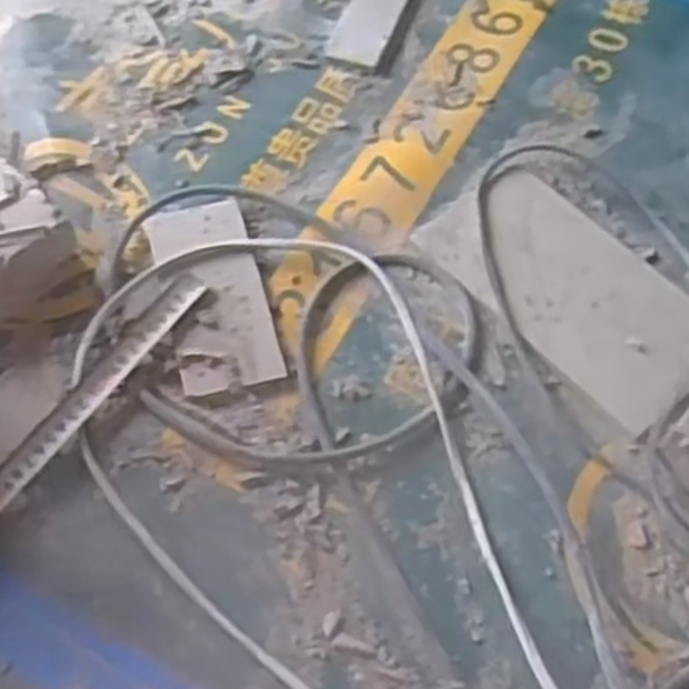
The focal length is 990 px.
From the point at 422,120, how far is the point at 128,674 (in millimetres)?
455

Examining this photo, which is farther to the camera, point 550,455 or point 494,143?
point 494,143

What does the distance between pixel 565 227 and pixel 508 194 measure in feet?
0.154

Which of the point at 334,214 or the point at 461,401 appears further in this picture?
the point at 334,214

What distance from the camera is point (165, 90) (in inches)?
30.67

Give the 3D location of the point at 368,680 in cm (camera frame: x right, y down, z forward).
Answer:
(1.3, 18.8, 55.1)

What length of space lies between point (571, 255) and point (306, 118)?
0.228 m

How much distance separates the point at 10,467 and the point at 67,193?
223 mm

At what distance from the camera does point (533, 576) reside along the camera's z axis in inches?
23.00

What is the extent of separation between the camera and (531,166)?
74.7 cm

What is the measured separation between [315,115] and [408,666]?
42.0 centimetres

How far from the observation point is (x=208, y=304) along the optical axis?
2.179 feet

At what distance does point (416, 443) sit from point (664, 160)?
0.301 metres

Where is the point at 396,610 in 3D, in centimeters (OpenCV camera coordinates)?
(3.0, 15.5, 57.4)

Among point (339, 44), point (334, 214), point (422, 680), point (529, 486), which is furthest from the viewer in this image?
point (339, 44)

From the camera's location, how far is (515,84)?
30.80 inches

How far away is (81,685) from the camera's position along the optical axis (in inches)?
21.53

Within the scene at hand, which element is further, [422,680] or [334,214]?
[334,214]

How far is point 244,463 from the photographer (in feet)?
2.033

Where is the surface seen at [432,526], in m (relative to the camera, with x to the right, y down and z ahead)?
(0.053, 0.111, 0.603)

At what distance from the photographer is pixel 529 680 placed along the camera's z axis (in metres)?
0.555

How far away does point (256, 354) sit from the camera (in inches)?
25.58

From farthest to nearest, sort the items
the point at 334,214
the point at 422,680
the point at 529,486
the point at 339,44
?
the point at 339,44, the point at 334,214, the point at 529,486, the point at 422,680
